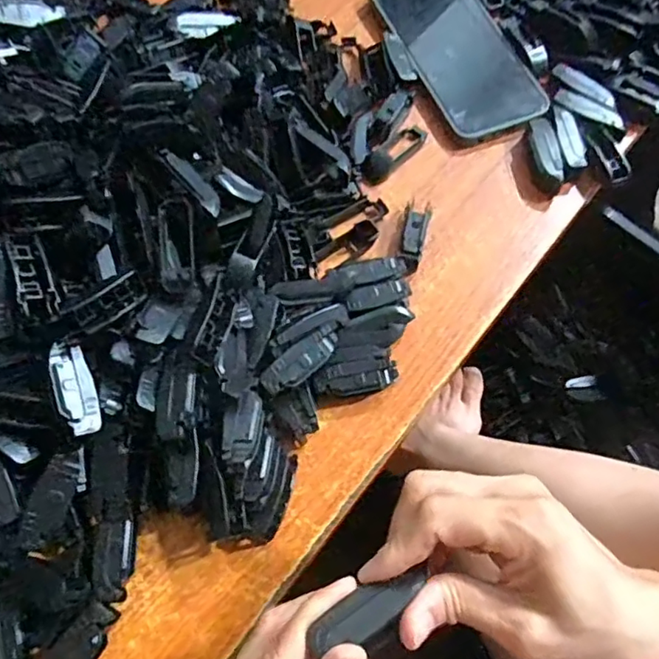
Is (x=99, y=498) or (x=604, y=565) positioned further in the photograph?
(x=99, y=498)

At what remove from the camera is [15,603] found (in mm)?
275

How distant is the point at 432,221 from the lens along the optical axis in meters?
0.387

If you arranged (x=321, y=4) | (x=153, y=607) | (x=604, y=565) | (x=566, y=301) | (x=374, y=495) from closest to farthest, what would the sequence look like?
(x=604, y=565) → (x=153, y=607) → (x=321, y=4) → (x=374, y=495) → (x=566, y=301)

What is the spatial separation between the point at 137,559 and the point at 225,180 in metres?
0.215

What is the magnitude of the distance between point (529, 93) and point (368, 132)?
0.125m

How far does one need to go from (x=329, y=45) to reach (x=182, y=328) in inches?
10.42

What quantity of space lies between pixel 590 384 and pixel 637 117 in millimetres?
425

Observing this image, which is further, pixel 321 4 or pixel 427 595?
pixel 321 4

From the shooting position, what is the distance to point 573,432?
2.433 ft

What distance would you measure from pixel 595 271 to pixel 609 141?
0.387 metres

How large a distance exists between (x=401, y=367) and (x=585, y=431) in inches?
20.12

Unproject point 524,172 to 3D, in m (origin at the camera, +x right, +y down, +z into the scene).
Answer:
(0.137, -0.110, 0.404)

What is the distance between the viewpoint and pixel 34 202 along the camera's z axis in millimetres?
301

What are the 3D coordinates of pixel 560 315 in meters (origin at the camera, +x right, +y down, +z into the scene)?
(0.310, -0.019, 0.765)

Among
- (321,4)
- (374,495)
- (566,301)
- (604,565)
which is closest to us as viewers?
(604,565)

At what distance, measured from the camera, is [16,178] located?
0.297m

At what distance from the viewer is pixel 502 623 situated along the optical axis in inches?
8.29

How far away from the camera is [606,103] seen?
40.6 cm

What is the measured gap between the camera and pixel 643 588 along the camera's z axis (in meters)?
0.216

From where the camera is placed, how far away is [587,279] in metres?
0.749

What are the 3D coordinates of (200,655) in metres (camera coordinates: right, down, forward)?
(-0.063, 0.160, 0.282)

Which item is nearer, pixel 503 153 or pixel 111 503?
pixel 111 503
